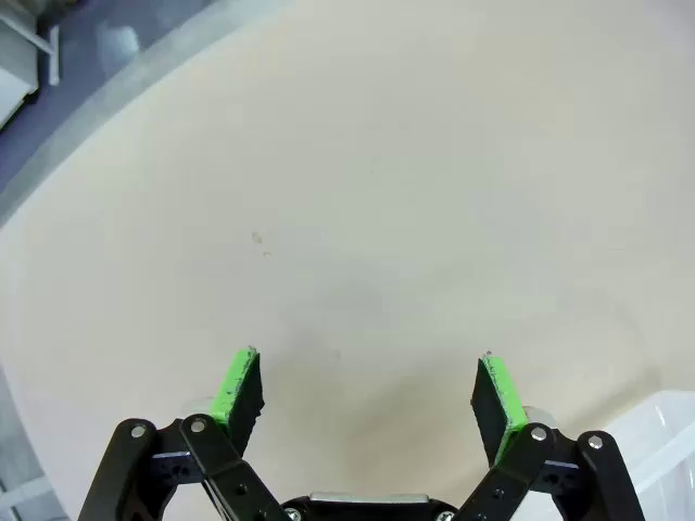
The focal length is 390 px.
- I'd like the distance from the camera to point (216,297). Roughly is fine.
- ~26 cm.
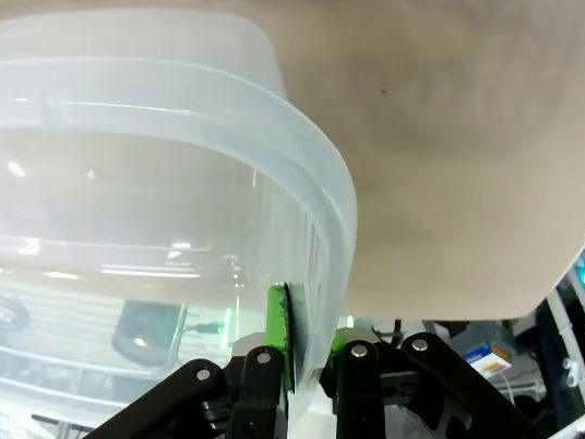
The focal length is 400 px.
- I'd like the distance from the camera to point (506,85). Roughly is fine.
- ~16 cm.
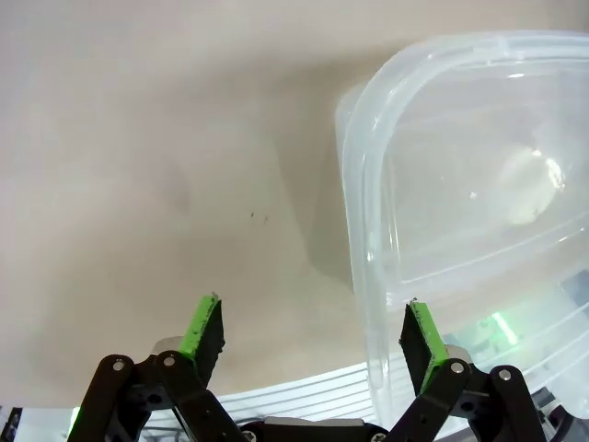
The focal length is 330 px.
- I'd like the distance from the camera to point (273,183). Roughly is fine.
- ~19 cm.
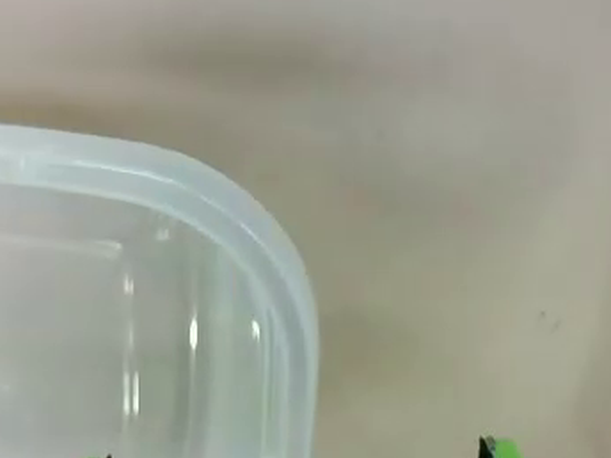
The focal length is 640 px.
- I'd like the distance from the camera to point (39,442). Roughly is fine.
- ~22 cm.
